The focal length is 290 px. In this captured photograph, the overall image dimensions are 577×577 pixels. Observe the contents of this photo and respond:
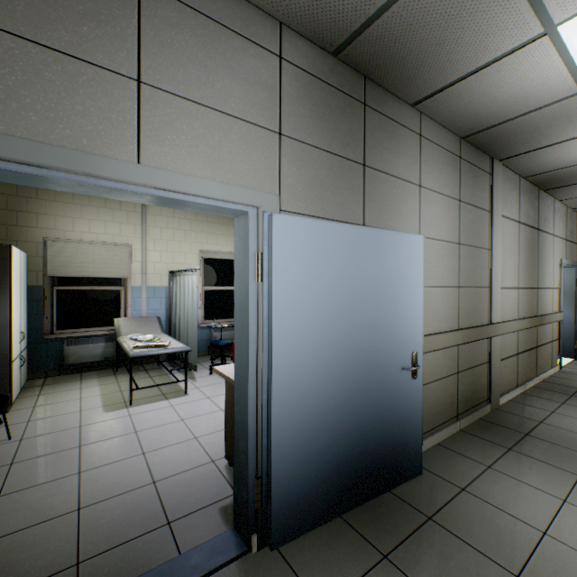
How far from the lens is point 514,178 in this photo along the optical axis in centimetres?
426

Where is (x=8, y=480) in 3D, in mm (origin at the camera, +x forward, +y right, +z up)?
(2379, -2308, -1587)

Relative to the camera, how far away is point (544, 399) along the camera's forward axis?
4156 millimetres

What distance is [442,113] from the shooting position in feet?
9.11

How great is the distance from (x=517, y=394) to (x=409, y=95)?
447 centimetres

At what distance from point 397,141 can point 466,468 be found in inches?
118

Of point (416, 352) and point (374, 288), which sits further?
point (416, 352)

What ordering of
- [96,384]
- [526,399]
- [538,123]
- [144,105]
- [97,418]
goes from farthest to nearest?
[96,384] → [526,399] → [97,418] → [538,123] → [144,105]

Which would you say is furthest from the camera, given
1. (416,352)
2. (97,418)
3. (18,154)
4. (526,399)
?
(526,399)

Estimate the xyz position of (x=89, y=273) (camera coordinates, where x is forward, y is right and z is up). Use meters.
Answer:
(5.35, -3.69, 0.28)

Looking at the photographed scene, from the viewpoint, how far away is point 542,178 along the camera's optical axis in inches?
175

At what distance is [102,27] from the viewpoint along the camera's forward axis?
1298mm

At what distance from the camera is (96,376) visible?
5.12m

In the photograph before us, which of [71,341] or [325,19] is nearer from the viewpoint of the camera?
[325,19]

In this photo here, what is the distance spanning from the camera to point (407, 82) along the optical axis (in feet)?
7.75

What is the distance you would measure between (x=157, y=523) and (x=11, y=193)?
562cm

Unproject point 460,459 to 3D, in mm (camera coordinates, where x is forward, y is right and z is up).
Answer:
(2709, 1613, -1604)

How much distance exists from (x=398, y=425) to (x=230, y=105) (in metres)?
2.53

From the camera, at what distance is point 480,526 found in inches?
76.7

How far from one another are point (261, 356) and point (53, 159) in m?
1.36

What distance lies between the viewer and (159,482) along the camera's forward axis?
2367 mm

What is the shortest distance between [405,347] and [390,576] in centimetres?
139

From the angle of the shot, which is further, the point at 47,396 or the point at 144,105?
the point at 47,396
